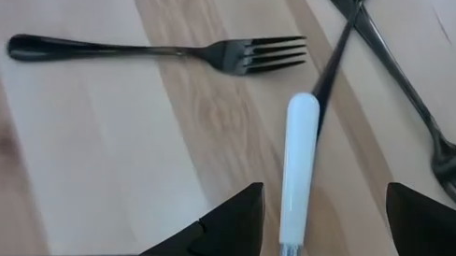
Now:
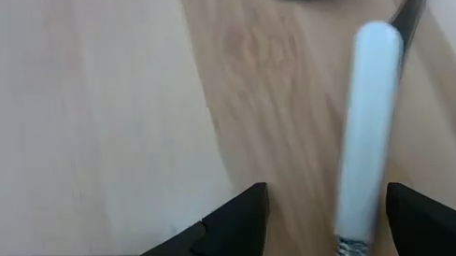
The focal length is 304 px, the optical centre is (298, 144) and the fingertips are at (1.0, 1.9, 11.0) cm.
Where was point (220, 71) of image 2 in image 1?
[197, 136]
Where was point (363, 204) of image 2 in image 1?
[296, 221]
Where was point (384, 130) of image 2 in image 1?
[309, 171]
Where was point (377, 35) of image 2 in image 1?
[303, 105]
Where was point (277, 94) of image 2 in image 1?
[237, 148]
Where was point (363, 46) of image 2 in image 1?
[293, 112]
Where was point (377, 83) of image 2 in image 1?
[303, 138]
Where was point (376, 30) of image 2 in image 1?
[302, 100]
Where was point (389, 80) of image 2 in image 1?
[311, 136]
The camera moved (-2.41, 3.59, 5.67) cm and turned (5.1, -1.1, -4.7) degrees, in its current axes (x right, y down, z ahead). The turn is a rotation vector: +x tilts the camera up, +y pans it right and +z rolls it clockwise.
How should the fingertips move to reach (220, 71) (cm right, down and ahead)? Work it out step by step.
Same point in image 1: (197, 136)
Lens distortion: small
Corrected for the turn = (197, 136) rotated by (-5.1, 1.1, 4.7) degrees = (203, 155)
Shift in y = 155 − 71 = 84 px
Pixels from centre = 155 − 144 = 11 px
Depth = (focal length × move down − pixels from centre × move ahead) ÷ shift = (304 × 3.59 − 11 × 5.67) ÷ 84 = (1091.36 − 62.37) ÷ 84 = 1028.99 ÷ 84 = 12.2 cm
Right of the camera = (x − centre x) × depth ÷ focal length = (220 − 298) × 12.2 ÷ 304 = -3.1 cm
Down from the camera = (y − centre y) × depth ÷ focal length = (71 − 144) × 12.2 ÷ 304 = -2.9 cm
From the fingertips = (right, down, depth) − fingertips = (-3.1, -2.9, 12.2) − (1.0, 1.9, 11.0) = (-4.1, -4.8, 1.2) cm
If I closed now, would that point be between the fingertips? no
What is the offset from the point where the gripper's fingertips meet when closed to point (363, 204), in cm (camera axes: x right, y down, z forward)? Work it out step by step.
Same point in image 1: (296, 221)
Lens distortion: small
Corrected for the turn = (296, 221) rotated by (-5.1, 1.1, 4.7) degrees = (294, 250)
Shift in x = 294 − 363 = -69 px
Pixels from centre = 294 − 298 = -4 px
Depth = (focal length × move right − pixels from centre × move ahead) ÷ shift = (304 × (-2.41) − (-4) × 5.67) ÷ (-69) = (-732.64 − (-22.68)) ÷ (-69) = -709.96 ÷ (-69) = 10.3 cm
Right of the camera = (x − centre x) × depth ÷ focal length = (363 − 298) × 10.3 ÷ 304 = 2.2 cm
Down from the camera = (y − centre y) × depth ÷ focal length = (204 − 144) × 10.3 ÷ 304 = 2.0 cm
From the fingertips = (right, down, depth) − fingertips = (2.2, 2.0, 10.3) − (1.0, 1.9, 11.0) = (1.2, 0.1, -0.7) cm
If I closed now, would that point be between the fingertips? yes
